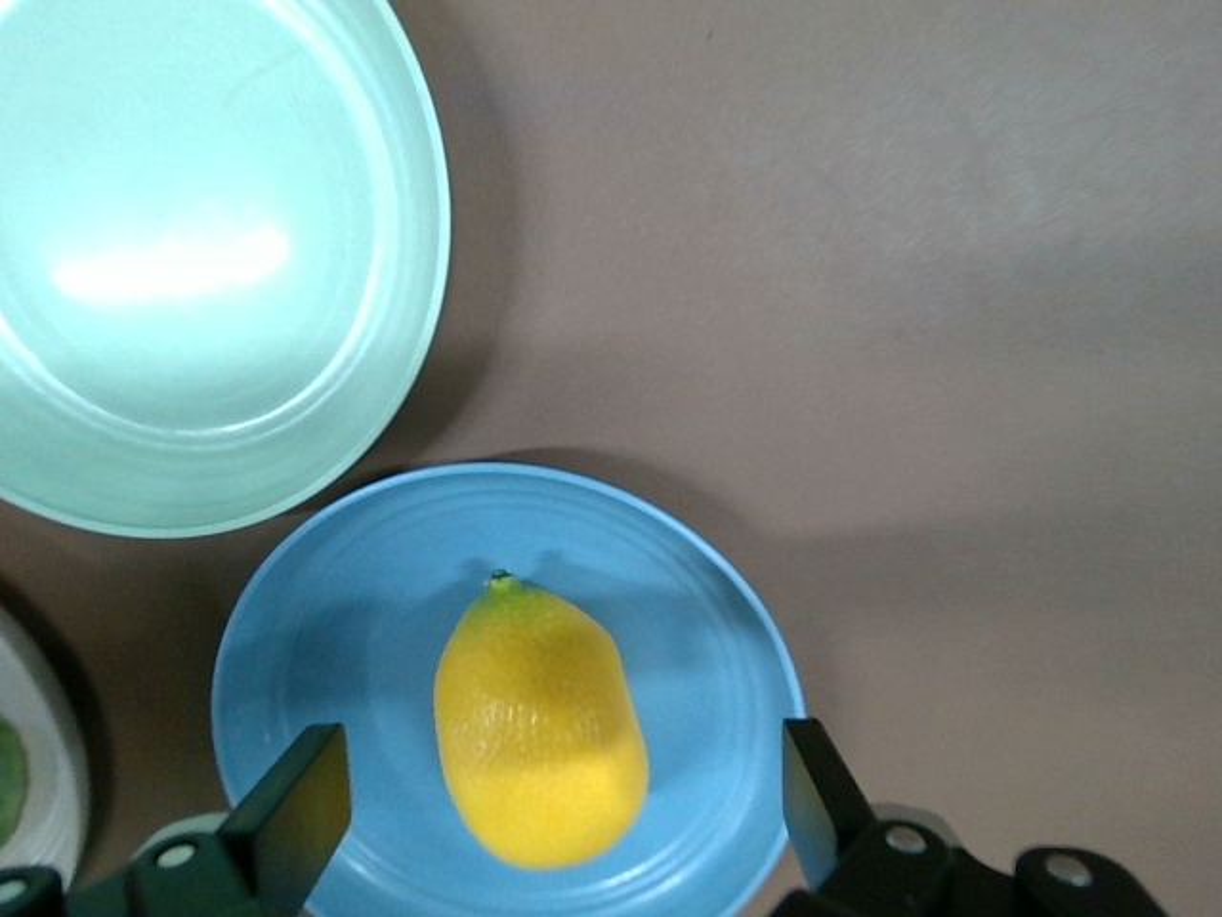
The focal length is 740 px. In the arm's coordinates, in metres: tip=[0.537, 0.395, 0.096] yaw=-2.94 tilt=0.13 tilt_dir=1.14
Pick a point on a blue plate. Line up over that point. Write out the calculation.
Blue plate: pixel (340, 625)
Where the gripper would land: (592, 618)
Offset right in the image ≈ -0.090 m
Offset up in the image ≈ -0.016 m
Image right, in the arm's axes = (cos(yaw), sin(yaw)) = (cos(-2.94), sin(-2.94)) = (-0.980, -0.200)
Image up, in the arm's axes = (-sin(yaw), cos(yaw)) = (0.200, -0.980)
Move = offset right × image right + offset up × image up = -0.090 × (-0.980, -0.200) + (-0.016) × (0.200, -0.980) = (0.085, 0.034) m
Target = tip + move = (0.537, 0.395) + (0.085, 0.034) = (0.622, 0.429) m
Length of the move = √(0.085² + 0.034²) = 0.092 m
Lined up already (within 0.02 m)? 0.092 ≥ 0.02, so no
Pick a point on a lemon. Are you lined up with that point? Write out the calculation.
Lemon: pixel (541, 744)
Where the gripper would land: (592, 618)
Offset right in the image ≈ -0.012 m
Offset up in the image ≈ -0.024 m
Image right, in the arm's axes = (cos(yaw), sin(yaw)) = (cos(-2.94), sin(-2.94)) = (-0.980, -0.200)
Image up, in the arm's axes = (-sin(yaw), cos(yaw)) = (0.200, -0.980)
Move = offset right × image right + offset up × image up = -0.012 × (-0.980, -0.200) + (-0.024) × (0.200, -0.980) = (0.007, 0.026) m
Target = tip + move = (0.537, 0.395) + (0.007, 0.026) = (0.544, 0.421) m
Length of the move = √(0.007² + 0.026²) = 0.027 m
Lined up (within 0.02 m)? 0.027 ≥ 0.02, so no
